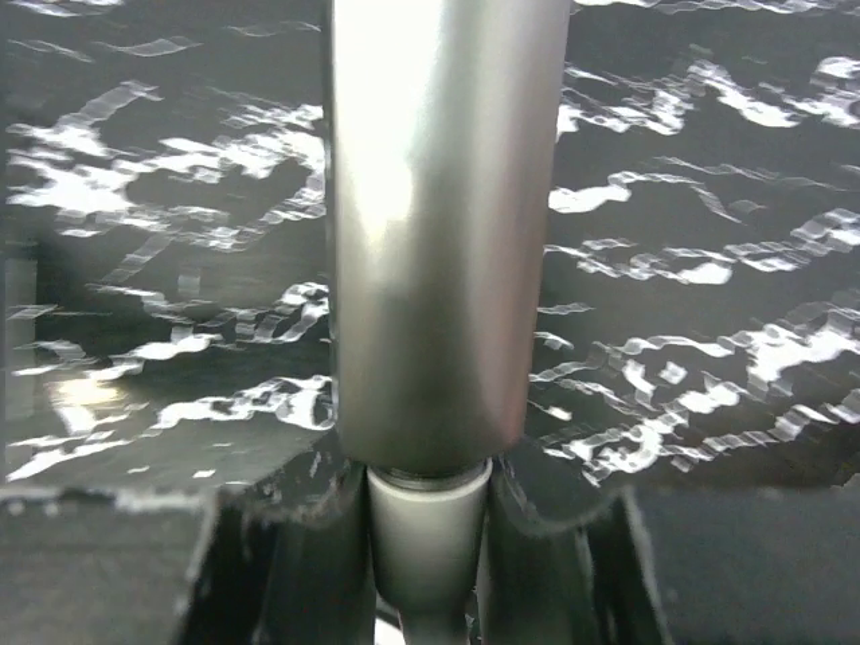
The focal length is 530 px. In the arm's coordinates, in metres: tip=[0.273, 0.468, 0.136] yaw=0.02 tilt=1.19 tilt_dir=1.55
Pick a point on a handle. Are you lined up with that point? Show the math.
Handle: at (444, 229)
Where the gripper would land if lowered vertically: (429, 396)
Error right in the image: about -0.006 m, after correcting for the viewing angle (in raw pixels, the point is right of the landing spot)
Error up in the image: about 0.005 m
Image right, in the arm's axes = (cos(yaw), sin(yaw)) = (cos(0.02), sin(0.02)) = (1.000, 0.020)
Image up, in the arm's axes = (-sin(yaw), cos(yaw)) = (-0.020, 1.000)
Move = error right * image right + error up * image up = -0.006 * (1.000, 0.020) + 0.005 * (-0.020, 1.000) = (-0.006, 0.005) m
Goal = tip + move = (0.273, 0.468) + (-0.006, 0.005) = (0.267, 0.473) m
Length of the move = sqrt((-0.006)^2 + 0.005^2) = 0.008 m
Lined up (within 0.02 m)? 0.008 < 0.02, so yes
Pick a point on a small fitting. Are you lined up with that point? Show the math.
Small fitting: at (427, 516)
Where the gripper would land if lowered vertically: (429, 396)
Error right in the image: about -0.005 m
Error up in the image: about -0.031 m
Image right, in the arm's axes = (cos(yaw), sin(yaw)) = (cos(0.02), sin(0.02)) = (1.000, 0.020)
Image up, in the arm's axes = (-sin(yaw), cos(yaw)) = (-0.020, 1.000)
Move = error right * image right + error up * image up = -0.005 * (1.000, 0.020) + (-0.031) * (-0.020, 1.000) = (-0.004, -0.031) m
Goal = tip + move = (0.273, 0.468) + (-0.004, -0.031) = (0.269, 0.437) m
Length of the move = sqrt((-0.004)^2 + (-0.031)^2) = 0.031 m
Lined up (within 0.02 m)? 0.031 >= 0.02, so no
